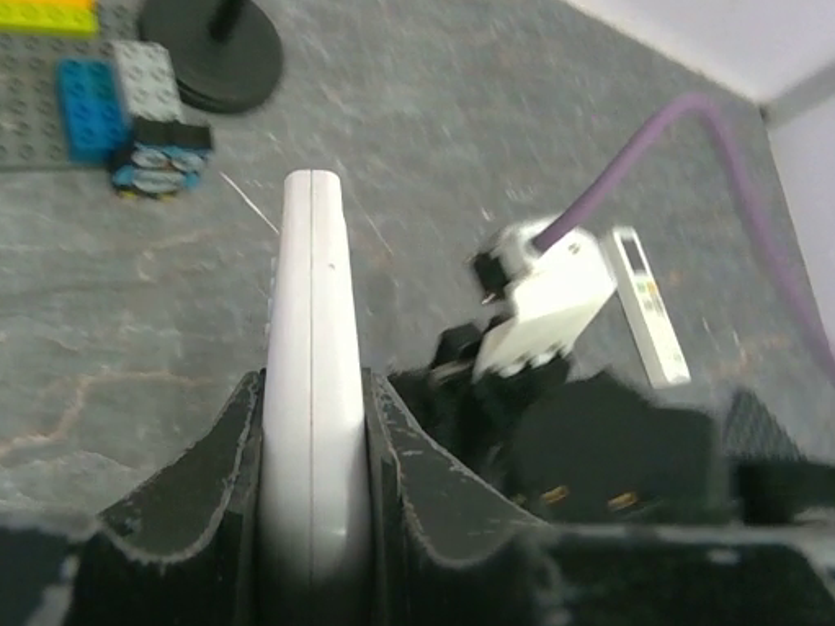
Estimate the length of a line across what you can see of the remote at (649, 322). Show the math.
Actual size ≈ 15.4 cm
Endpoints: (616, 227), (672, 385)
Apparent size = √((672 - 616)² + (385 - 227)²) = 168 px
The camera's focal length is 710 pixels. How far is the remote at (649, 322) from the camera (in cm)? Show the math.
Distance from the camera = focal length · actual size / apparent size = 710 · 15.4 / 168 = 65.1 cm
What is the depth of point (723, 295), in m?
0.75
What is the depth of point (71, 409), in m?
0.39
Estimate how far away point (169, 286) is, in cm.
44.6
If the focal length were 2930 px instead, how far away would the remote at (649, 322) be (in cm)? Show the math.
Distance from the camera = focal length · actual size / apparent size = 2930 · 15.4 / 168 = 268.6 cm
